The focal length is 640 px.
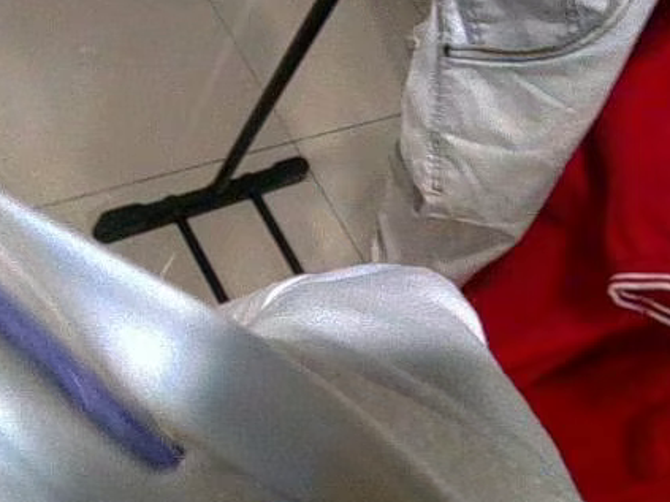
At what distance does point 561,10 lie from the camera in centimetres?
35.7

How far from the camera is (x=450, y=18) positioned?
0.418 metres

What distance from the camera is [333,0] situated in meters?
0.709

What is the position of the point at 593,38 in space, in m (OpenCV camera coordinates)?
(0.142, -0.118, 0.353)

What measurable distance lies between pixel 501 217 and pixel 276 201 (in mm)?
686

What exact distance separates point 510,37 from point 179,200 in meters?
0.699

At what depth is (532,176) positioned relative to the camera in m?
0.426

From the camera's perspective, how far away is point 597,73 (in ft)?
1.200

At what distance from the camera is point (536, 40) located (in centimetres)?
37.7

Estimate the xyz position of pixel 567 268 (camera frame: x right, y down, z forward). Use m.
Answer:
(0.174, 0.013, 0.482)

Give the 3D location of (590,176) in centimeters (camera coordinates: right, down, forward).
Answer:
(18.4, -5.4, 46.4)

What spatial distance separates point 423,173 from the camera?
0.469m

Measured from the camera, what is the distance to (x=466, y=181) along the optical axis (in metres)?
0.446

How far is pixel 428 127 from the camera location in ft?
1.482
